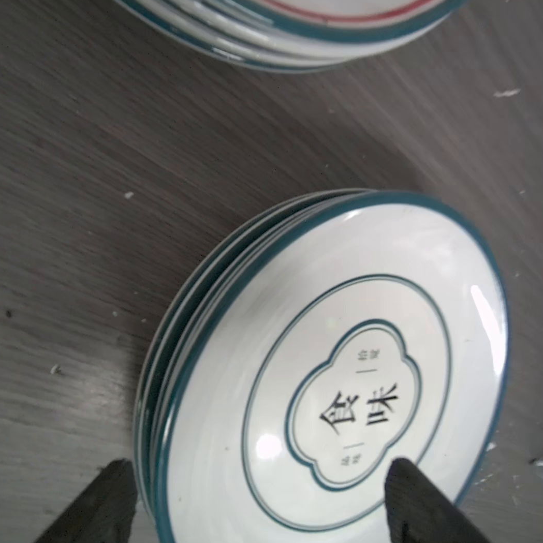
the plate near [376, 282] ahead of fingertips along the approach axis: 0.06 m
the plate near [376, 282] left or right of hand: right
